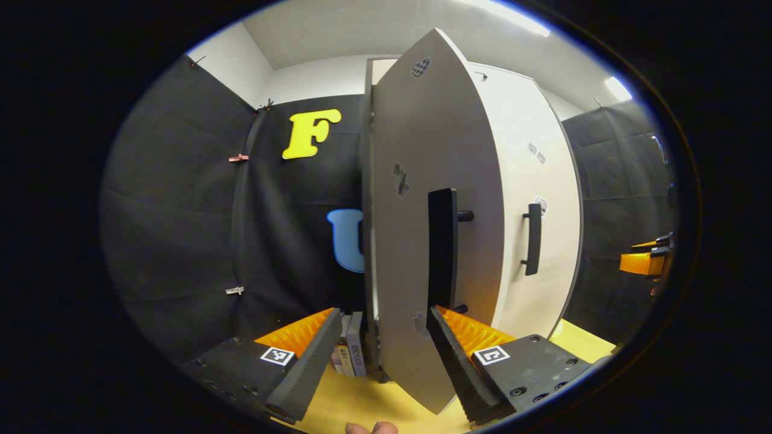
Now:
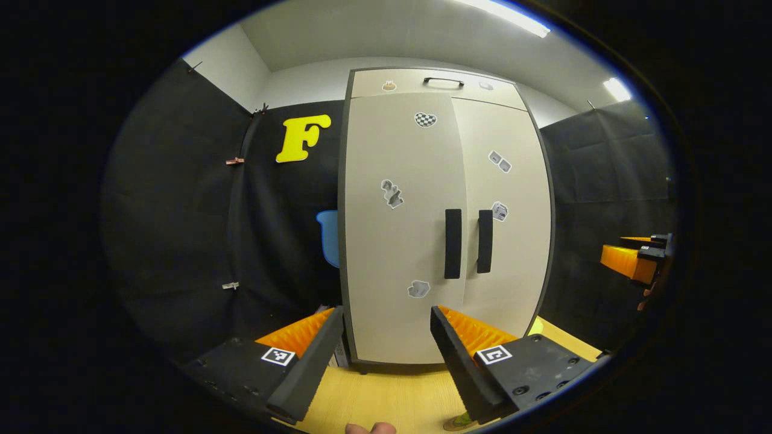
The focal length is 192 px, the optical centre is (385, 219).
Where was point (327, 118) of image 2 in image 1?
[336, 113]
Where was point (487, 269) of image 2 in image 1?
[535, 270]
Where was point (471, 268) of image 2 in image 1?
[516, 269]
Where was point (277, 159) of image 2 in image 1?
[284, 155]
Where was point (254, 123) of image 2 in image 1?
[259, 119]
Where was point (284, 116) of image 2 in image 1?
[290, 111]
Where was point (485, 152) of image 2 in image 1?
[521, 144]
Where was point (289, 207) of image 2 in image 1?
[298, 206]
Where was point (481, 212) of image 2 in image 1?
[531, 206]
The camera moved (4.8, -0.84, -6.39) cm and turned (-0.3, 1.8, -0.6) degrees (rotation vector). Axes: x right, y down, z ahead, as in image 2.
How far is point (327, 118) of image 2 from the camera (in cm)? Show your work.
Same point in image 1: (336, 113)
Lens distortion: too large to triangulate
Depth by eye ~ 89.7 cm
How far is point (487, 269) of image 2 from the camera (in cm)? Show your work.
Same point in image 1: (535, 270)
Lens distortion: too large to triangulate
Depth by eye ~ 32.9 cm
